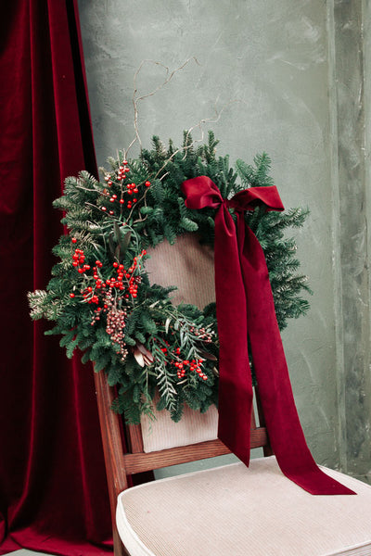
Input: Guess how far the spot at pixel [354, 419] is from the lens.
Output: Roughly 1.97 metres.
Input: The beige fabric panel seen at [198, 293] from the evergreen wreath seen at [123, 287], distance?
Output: I get 0.21 metres.
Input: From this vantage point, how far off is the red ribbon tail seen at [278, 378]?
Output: 1.31 metres from the camera.
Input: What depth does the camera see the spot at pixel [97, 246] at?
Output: That's 1.24 metres.
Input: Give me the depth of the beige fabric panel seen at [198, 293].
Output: That's 1.38 metres.
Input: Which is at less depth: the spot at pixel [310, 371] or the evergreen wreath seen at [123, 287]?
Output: Going with the evergreen wreath seen at [123, 287].
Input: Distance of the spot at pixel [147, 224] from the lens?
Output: I'd say 1.30 metres.
